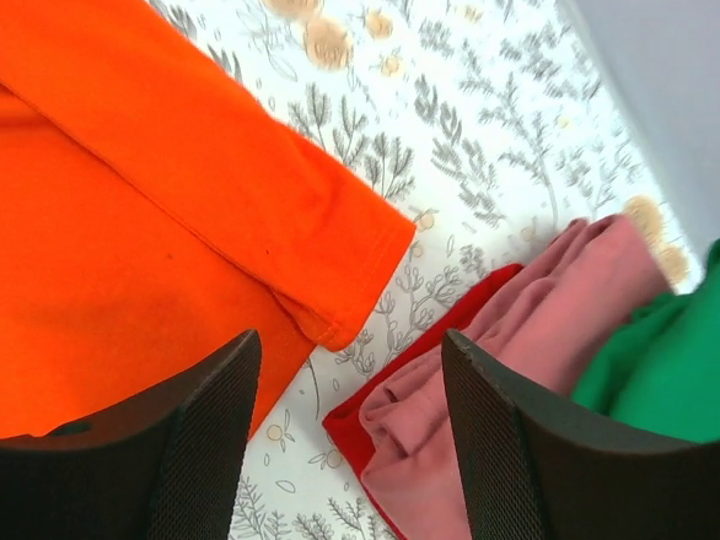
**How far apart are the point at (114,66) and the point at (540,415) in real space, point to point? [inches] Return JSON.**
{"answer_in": 10.0}

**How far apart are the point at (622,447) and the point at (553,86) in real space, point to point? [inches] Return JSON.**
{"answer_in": 13.1}

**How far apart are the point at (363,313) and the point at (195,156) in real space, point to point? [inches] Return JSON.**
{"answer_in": 4.7}

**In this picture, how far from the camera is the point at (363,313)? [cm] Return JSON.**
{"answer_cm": 25.7}

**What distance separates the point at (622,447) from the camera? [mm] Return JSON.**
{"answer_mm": 64}

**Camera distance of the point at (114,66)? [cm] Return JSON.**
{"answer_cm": 23.9}

